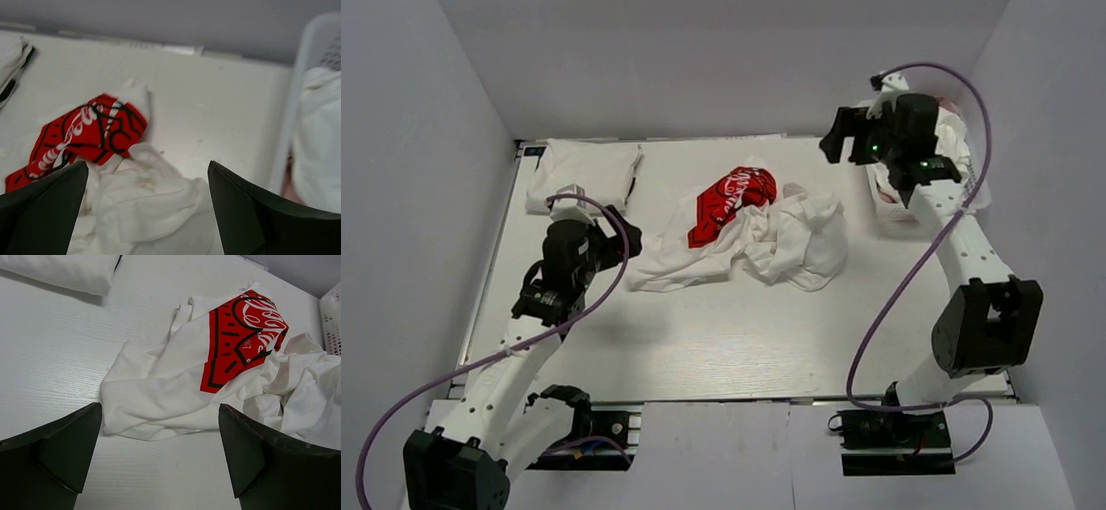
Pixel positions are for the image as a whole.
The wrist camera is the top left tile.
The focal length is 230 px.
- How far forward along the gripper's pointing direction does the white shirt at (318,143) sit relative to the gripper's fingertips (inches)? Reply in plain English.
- Ignoring sideways offset, the white shirt at (318,143) is ahead of the fingertips along the gripper's axis by 3.5 in.
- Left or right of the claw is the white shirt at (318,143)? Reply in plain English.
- With the gripper as reference, the white shirt at (318,143) sits to the right.
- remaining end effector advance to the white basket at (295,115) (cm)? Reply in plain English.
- Only counting the approach direction, the white basket at (295,115) is forward of the fingertip plane by 13.8 cm.
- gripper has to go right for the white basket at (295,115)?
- Yes.
